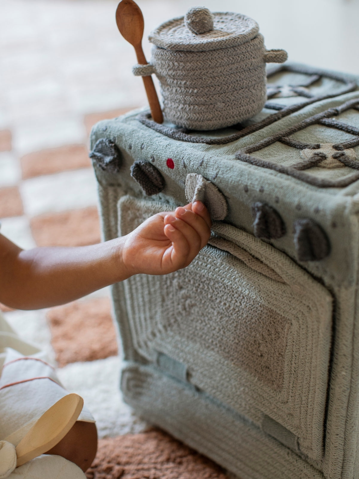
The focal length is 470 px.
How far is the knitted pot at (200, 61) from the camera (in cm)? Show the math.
Opposite edges: (151, 58), (287, 58)
Physical size ≈ 16.1 cm
Apparent size = 287 − 151 = 136 px
Distance = focal length × physical size / apparent size = 470 × 16.1 / 136 = 55.6 cm
